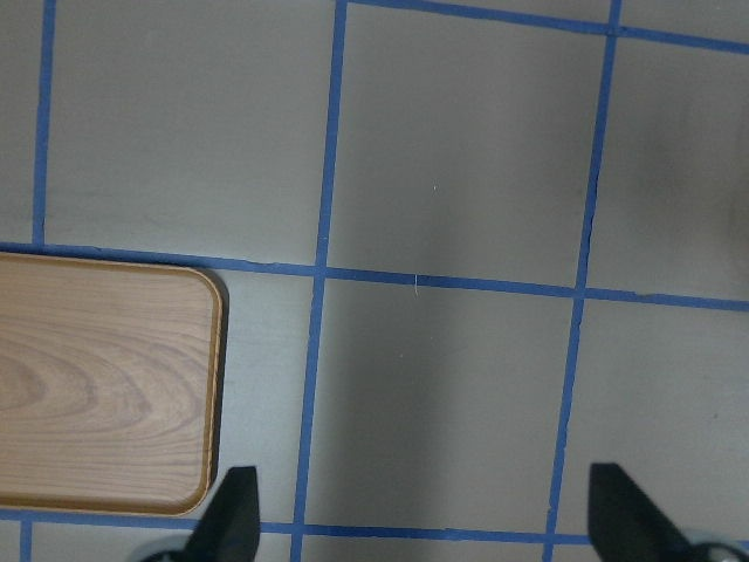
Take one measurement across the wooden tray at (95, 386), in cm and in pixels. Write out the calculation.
Actual size ≈ 22.2 cm
Edges: (100, 509), (112, 263)
Size in the image = √((112 − 100)² + (509 − 263)²) = 246 px
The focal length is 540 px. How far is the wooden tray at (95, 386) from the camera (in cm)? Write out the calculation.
Depth = focal length × actual size ÷ size in the image = 540 × 22.2 ÷ 246 = 48.7 cm
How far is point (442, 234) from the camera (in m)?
0.492
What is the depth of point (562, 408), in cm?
51.3
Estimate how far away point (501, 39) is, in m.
0.482
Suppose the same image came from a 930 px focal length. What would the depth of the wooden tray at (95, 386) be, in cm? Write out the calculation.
Depth = focal length × actual size ÷ size in the image = 930 × 22.2 ÷ 246 = 83.9 cm
